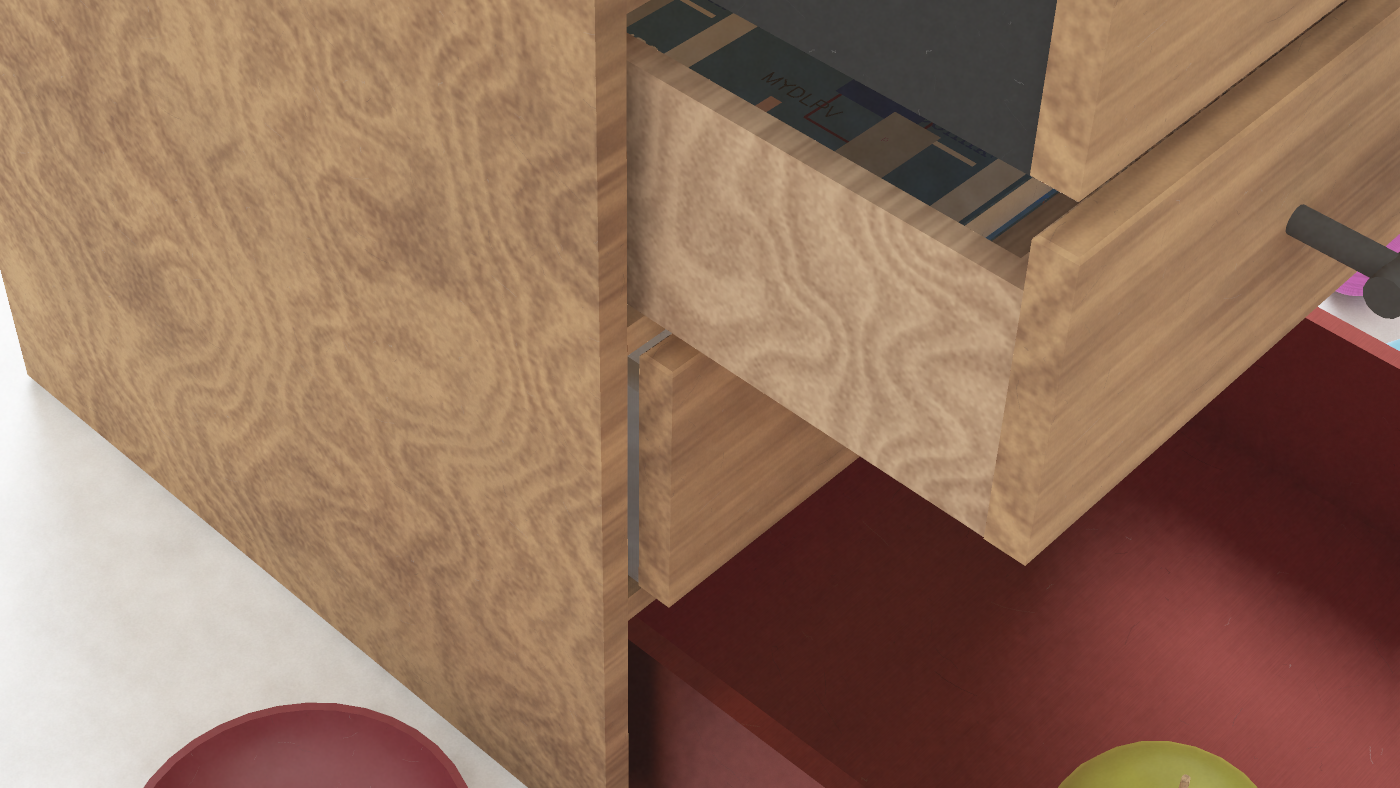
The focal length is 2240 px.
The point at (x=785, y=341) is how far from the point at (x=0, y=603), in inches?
14.8 inches
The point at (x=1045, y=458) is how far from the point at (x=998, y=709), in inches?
10.8 inches
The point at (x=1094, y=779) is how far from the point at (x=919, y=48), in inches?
10.9 inches
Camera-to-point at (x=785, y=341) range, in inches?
21.1 inches
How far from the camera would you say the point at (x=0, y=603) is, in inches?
31.0 inches
